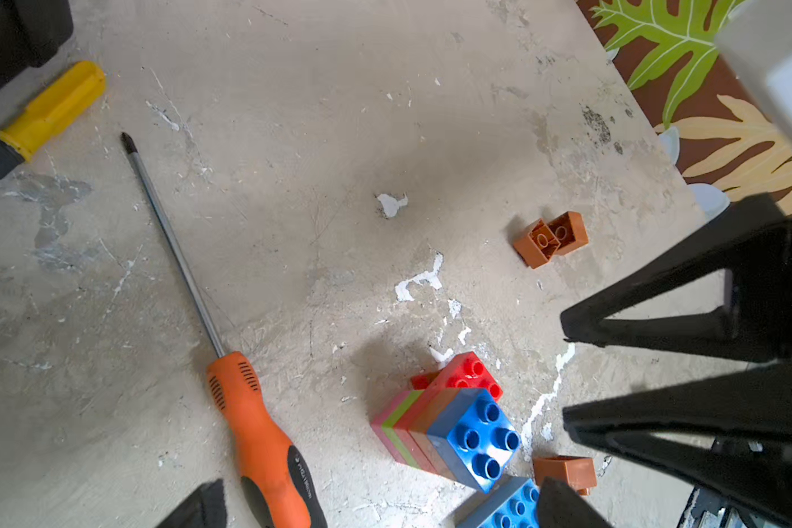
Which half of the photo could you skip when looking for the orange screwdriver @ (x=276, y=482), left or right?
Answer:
right
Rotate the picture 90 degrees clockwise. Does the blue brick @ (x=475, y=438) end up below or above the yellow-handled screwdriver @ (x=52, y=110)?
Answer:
below
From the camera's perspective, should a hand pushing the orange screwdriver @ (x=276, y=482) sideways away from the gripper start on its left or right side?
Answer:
right
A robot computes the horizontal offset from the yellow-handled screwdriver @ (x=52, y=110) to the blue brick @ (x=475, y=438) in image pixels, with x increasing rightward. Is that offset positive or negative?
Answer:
positive
